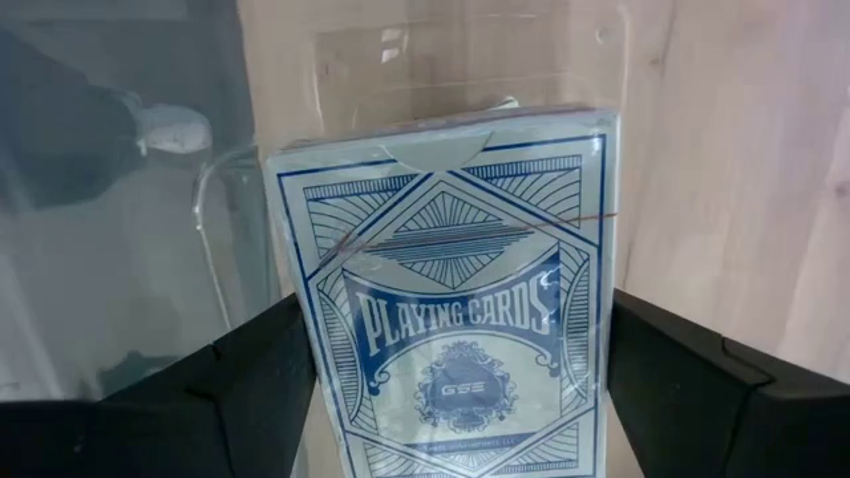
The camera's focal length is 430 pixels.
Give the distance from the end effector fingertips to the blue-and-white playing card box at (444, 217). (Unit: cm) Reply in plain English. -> The blue-and-white playing card box at (444, 217) sits 3.5cm from the gripper's fingertips.
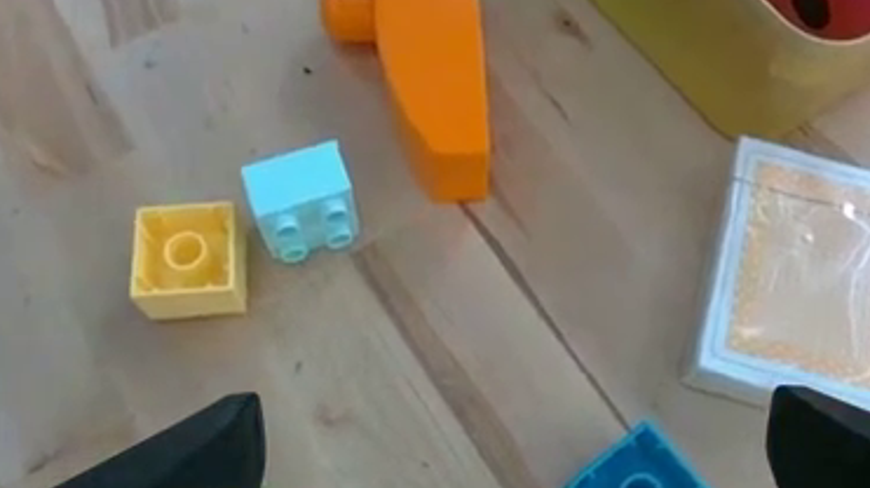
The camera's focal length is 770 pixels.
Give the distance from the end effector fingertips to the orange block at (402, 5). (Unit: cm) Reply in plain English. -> The orange block at (402, 5) sits 20.5cm from the gripper's fingertips.
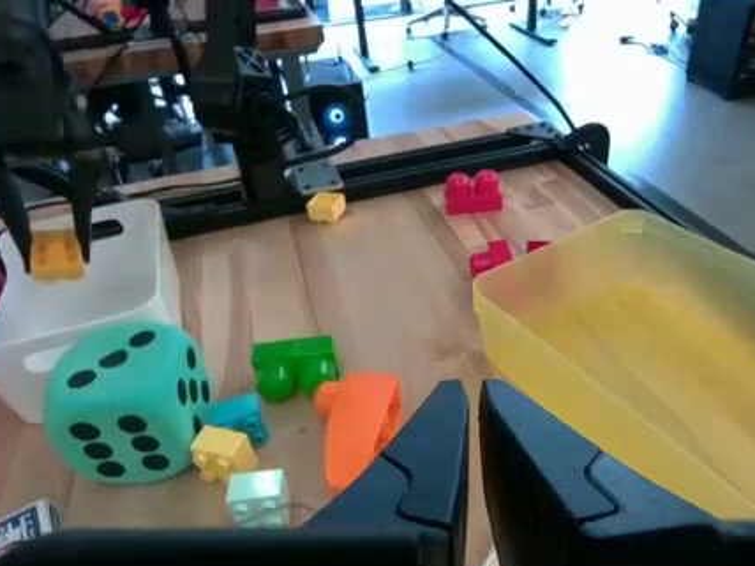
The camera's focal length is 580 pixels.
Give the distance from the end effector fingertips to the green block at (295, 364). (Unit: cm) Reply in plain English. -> The green block at (295, 364) sits 33.9cm from the gripper's fingertips.
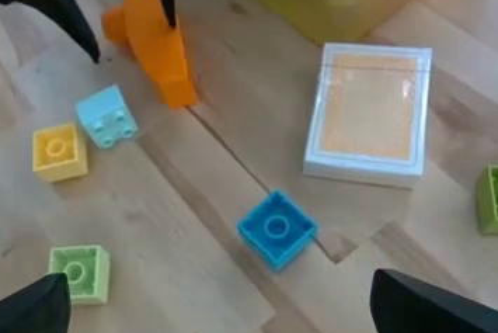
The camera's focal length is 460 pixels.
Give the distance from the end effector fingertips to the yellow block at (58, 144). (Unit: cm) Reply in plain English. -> The yellow block at (58, 144) sits 23.7cm from the gripper's fingertips.
